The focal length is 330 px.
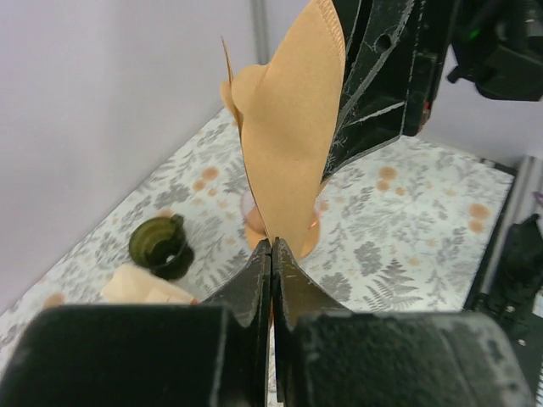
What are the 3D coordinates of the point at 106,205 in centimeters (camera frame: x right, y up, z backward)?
(-37.6, -0.3, -73.1)

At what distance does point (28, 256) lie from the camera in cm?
62.3

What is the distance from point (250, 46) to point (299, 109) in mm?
881

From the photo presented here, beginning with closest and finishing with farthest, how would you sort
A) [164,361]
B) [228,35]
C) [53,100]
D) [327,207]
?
[164,361]
[53,100]
[327,207]
[228,35]

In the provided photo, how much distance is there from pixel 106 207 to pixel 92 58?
12.32 inches

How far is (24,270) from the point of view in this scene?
0.63m

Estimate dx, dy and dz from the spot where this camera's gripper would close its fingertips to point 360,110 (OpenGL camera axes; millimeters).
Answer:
(50, 74, -42)

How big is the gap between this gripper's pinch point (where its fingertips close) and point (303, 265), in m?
0.51

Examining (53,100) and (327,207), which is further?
(327,207)

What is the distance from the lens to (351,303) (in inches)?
23.78

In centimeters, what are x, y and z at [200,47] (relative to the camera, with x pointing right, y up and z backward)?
(-17.6, 36.3, -76.7)

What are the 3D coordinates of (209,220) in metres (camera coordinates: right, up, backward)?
(-0.145, -0.035, -0.716)

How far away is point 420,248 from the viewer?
2.155 feet

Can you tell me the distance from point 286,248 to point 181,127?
2.509ft

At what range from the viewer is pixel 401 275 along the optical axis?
0.63 metres

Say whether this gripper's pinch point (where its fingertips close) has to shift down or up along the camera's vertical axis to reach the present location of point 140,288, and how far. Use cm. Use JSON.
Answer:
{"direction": "down", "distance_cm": 11.2}

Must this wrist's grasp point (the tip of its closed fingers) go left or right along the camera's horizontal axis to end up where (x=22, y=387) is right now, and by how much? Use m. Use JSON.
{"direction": "left", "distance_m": 0.020}

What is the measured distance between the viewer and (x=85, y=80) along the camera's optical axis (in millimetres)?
572

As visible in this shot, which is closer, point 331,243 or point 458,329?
point 458,329

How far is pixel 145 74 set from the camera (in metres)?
0.67

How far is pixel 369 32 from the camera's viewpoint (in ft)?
0.57

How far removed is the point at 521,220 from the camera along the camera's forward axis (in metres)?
0.68

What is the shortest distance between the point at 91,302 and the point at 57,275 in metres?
0.10

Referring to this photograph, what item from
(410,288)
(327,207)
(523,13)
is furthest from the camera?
(327,207)

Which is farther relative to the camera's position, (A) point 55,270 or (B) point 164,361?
(A) point 55,270

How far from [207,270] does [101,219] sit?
282 millimetres

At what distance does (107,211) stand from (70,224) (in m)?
0.08
